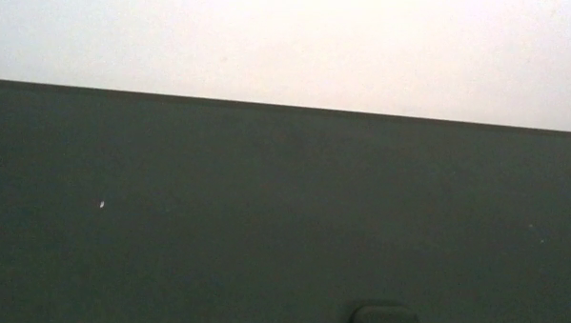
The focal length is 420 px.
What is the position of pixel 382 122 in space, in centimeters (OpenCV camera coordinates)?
(14.8, -5.9, 61.5)

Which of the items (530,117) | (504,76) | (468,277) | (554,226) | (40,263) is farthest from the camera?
(530,117)

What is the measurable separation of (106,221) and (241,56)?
0.883 ft

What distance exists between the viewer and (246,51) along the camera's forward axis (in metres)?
0.57

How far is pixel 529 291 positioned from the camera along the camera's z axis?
43.0cm

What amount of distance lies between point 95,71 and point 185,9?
0.16 meters

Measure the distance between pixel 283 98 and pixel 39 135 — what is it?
30.9cm

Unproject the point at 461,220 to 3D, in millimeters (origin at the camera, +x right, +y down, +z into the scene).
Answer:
(218, 73, 492)

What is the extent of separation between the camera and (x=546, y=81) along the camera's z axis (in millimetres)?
605

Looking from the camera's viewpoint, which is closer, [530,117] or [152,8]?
[152,8]

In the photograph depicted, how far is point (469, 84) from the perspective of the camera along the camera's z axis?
608 millimetres

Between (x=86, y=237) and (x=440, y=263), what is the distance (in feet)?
1.21

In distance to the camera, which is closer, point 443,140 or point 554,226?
point 554,226

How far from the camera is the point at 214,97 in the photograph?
2.011ft

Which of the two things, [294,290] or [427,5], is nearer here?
[294,290]

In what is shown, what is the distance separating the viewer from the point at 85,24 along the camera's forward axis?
0.54 m

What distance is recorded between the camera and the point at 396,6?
20.58 inches

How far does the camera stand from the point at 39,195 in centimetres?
45.6

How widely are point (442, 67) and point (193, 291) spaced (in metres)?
0.45

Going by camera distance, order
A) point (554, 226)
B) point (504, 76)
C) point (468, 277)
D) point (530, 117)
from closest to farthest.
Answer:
point (468, 277), point (554, 226), point (504, 76), point (530, 117)

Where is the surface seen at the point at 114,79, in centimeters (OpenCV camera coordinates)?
(-22.9, -11.1, 59.1)

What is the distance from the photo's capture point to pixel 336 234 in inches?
18.04

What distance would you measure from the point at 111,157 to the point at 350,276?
0.31 meters
